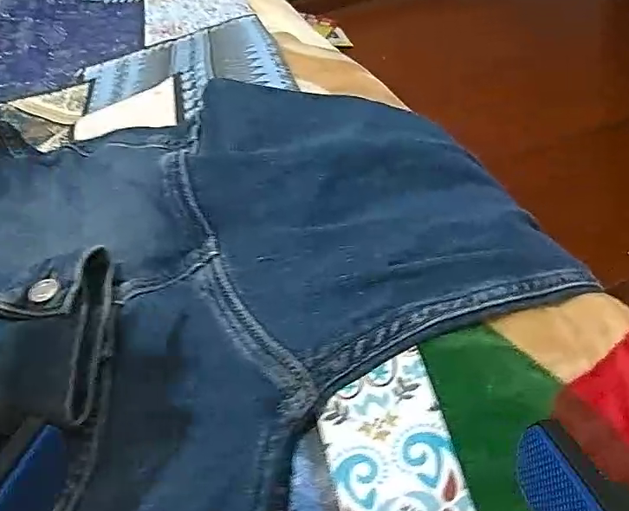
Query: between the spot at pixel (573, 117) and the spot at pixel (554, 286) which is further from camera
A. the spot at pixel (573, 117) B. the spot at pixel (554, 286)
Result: A
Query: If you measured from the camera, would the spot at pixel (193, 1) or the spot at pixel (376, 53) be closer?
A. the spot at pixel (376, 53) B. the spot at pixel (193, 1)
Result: B
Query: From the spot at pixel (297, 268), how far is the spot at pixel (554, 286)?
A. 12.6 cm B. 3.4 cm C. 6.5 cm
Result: A
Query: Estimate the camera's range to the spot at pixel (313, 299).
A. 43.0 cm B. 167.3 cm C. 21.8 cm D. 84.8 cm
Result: C
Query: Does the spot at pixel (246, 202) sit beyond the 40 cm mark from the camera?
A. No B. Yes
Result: A
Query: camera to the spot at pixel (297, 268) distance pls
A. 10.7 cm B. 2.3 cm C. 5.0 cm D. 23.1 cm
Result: D
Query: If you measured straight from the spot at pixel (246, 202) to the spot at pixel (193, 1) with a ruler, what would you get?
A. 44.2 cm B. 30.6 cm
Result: A
